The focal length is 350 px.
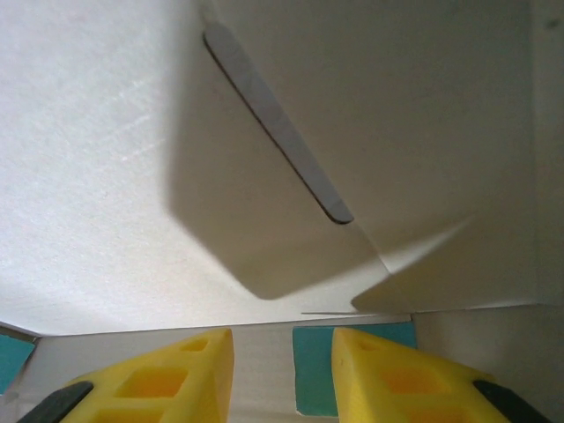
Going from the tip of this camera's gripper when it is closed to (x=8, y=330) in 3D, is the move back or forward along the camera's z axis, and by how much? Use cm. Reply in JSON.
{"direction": "forward", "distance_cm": 7.2}

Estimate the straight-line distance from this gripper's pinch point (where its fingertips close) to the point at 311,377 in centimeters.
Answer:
1.3

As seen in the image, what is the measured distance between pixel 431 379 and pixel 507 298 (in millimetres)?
27

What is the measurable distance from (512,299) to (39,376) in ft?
0.695

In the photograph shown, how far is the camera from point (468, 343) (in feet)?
0.276

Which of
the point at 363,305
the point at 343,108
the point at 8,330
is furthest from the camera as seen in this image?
the point at 8,330

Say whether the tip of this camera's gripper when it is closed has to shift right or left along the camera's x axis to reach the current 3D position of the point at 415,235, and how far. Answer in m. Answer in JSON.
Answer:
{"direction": "right", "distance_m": 0.023}

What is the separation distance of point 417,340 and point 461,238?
0.040m

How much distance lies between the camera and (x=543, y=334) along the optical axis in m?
0.077

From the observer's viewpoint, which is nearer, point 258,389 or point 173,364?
point 173,364

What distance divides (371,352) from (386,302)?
0.63 inches

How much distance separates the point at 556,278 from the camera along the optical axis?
2.73 inches

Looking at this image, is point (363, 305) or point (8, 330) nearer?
point (363, 305)

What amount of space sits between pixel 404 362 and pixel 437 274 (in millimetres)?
20

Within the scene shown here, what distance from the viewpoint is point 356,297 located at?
87mm

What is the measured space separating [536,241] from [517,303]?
0.028 meters

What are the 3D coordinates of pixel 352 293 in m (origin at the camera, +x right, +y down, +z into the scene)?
(0.017, 0.019, 0.086)

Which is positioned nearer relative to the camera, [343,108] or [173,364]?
[343,108]

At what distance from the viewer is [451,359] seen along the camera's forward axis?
8.5 centimetres

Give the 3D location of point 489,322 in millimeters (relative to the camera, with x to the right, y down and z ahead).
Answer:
(50, 26, 83)

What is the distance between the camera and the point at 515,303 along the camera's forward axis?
8.0 cm

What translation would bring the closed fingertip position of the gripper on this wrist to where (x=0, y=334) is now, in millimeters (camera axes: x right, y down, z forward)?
(-135, 22, 70)

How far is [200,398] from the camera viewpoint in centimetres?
6.1

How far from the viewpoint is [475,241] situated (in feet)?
0.203

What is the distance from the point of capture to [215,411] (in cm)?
7.2

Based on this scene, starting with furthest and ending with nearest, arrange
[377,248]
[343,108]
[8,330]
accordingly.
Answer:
[8,330], [377,248], [343,108]

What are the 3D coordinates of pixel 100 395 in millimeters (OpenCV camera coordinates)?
(-32, 32, 60)
